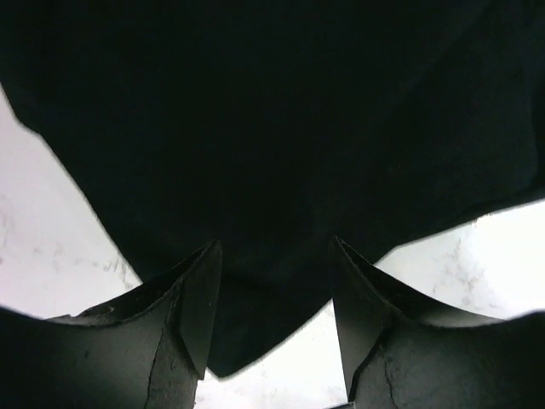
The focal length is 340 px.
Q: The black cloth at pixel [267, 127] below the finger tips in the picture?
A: no
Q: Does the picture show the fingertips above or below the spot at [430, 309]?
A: above
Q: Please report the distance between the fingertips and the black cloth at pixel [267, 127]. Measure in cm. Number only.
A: 5.4
